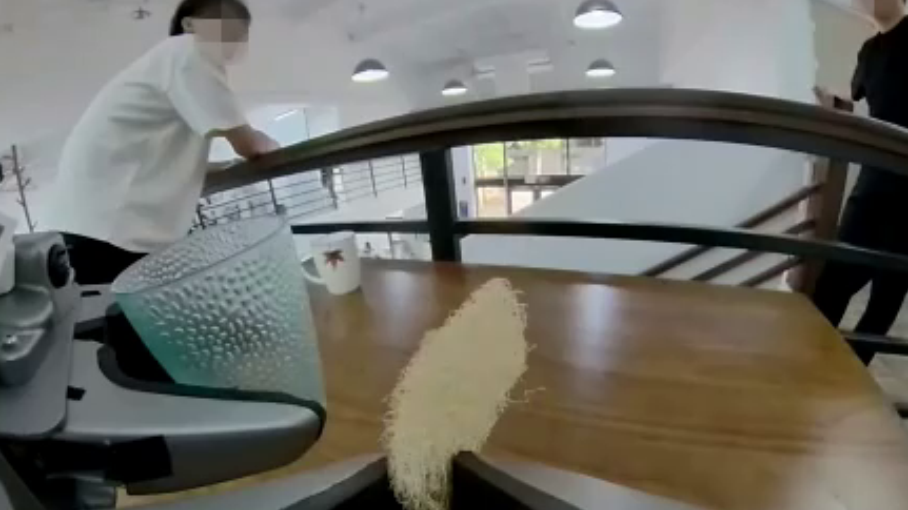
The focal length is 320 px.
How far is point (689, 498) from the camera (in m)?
0.154
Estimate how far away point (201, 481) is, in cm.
8.1
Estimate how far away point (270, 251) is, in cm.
10.7
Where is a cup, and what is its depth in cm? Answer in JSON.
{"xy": [333, 258], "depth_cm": 49.9}
